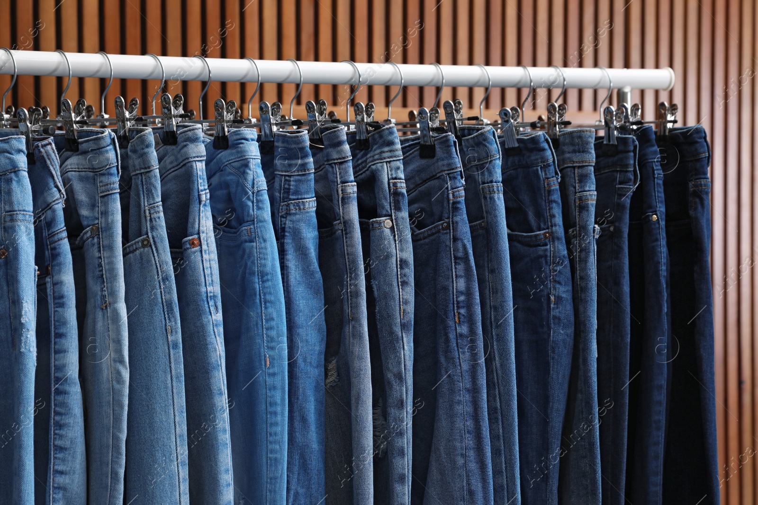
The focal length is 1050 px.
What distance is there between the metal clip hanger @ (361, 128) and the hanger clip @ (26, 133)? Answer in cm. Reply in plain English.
~31.6 centimeters
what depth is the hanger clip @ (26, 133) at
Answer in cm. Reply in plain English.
Depth: 95.9 centimeters.
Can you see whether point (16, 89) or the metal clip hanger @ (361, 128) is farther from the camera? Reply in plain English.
Point (16, 89) is farther.
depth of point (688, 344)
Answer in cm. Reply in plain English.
Maybe 112.8 centimeters.
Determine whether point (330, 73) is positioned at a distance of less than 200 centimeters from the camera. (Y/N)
Y
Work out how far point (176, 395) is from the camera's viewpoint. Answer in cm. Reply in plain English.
Its depth is about 93.4 centimeters.
